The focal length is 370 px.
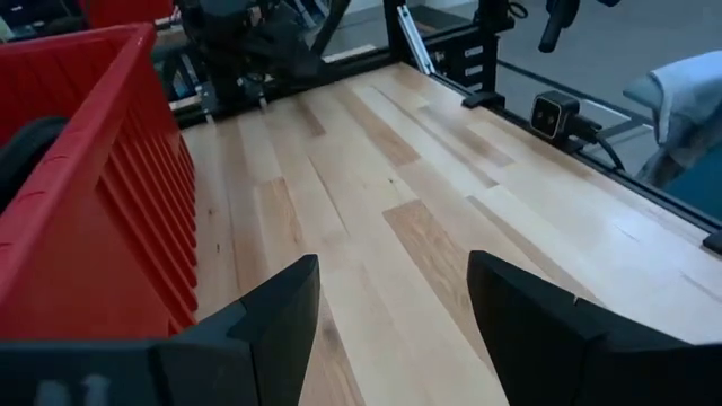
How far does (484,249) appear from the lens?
350 mm

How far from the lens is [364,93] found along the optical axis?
721mm

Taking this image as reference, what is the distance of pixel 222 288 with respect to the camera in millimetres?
371

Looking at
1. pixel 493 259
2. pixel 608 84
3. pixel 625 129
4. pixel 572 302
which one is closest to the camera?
pixel 572 302

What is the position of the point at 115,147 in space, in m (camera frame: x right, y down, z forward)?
(-0.170, -0.041, 0.248)

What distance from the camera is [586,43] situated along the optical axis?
3.243m

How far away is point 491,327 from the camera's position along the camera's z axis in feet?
0.299

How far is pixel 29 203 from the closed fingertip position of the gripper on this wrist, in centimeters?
14.1

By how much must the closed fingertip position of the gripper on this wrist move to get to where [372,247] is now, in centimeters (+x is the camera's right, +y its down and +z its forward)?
(0.0, 2.3, 26.9)

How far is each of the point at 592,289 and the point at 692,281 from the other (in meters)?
0.073

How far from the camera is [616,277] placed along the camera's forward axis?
0.299m

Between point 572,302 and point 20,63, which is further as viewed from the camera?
point 20,63

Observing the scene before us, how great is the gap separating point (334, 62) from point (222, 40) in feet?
1.105

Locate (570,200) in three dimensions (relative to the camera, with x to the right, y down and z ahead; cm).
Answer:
(21.7, -0.7, 38.1)

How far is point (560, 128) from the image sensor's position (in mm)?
446

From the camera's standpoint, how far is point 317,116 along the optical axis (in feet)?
2.207

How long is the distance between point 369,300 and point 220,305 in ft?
0.482

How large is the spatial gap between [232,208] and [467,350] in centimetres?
34.5

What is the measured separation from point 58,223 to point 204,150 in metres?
0.548

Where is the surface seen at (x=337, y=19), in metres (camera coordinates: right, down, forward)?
(-0.051, -0.373, 0.723)

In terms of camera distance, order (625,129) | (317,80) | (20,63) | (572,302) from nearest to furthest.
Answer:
(572,302) → (20,63) → (317,80) → (625,129)

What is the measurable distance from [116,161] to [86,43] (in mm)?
358

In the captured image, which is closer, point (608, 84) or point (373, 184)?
point (373, 184)

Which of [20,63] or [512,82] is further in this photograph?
[512,82]

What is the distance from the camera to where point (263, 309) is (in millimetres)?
70

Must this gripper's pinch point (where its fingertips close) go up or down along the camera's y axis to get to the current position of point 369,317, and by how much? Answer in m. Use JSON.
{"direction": "down", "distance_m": 0.075}

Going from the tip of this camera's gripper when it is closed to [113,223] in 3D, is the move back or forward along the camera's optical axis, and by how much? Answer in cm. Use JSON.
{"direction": "forward", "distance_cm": 10.5}
